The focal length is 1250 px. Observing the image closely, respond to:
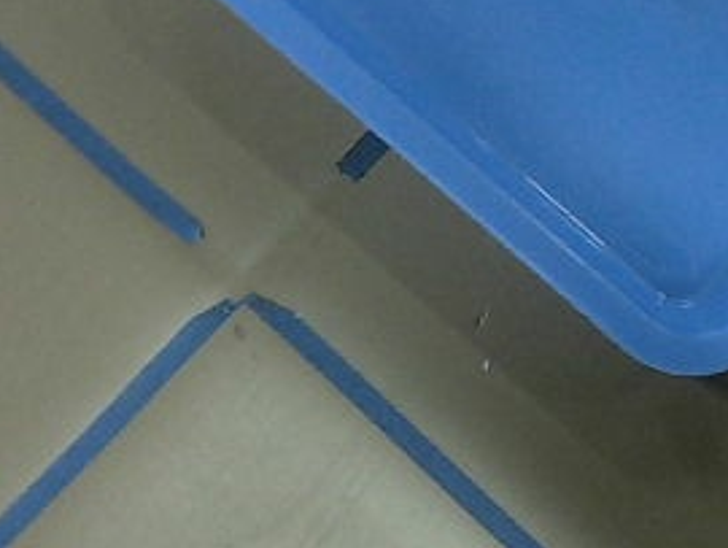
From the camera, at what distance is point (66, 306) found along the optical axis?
0.493 m

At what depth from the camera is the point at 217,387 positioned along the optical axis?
0.490 metres

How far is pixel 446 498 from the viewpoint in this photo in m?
0.486

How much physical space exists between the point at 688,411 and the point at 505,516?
0.083 meters

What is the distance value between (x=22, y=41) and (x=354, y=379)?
0.179 meters

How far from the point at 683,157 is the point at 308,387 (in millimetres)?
169

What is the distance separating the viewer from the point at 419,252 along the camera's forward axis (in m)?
0.480

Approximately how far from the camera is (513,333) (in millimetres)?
480

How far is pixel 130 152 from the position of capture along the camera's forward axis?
0.486 meters

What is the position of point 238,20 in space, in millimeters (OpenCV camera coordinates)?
(-47, -96, 479)

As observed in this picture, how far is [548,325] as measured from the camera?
18.83 inches

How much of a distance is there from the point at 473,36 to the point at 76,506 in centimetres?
23.7

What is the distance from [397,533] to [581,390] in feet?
0.299

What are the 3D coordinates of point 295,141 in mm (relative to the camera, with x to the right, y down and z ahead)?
(-26, -50, 481)

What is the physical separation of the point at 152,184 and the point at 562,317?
165 mm

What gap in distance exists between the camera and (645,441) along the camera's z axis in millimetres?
479

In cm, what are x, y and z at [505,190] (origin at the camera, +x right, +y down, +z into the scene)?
(4.8, -2.9, 42.5)

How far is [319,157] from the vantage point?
1.576 ft
